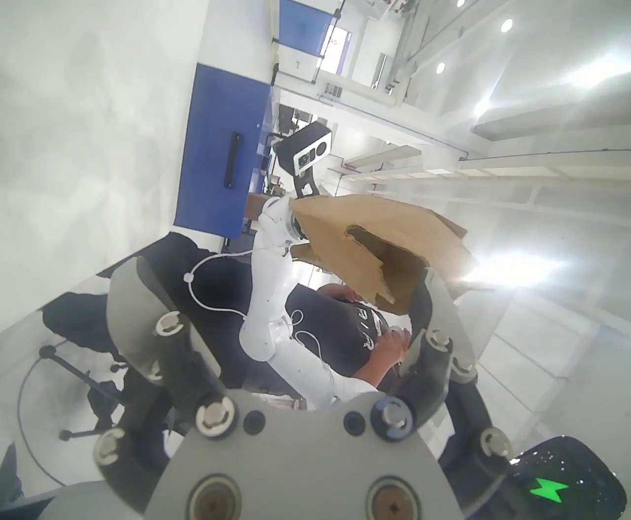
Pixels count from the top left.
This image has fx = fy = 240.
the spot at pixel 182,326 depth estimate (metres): 0.080
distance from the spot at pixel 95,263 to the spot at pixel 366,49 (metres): 7.643
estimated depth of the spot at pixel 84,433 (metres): 1.237
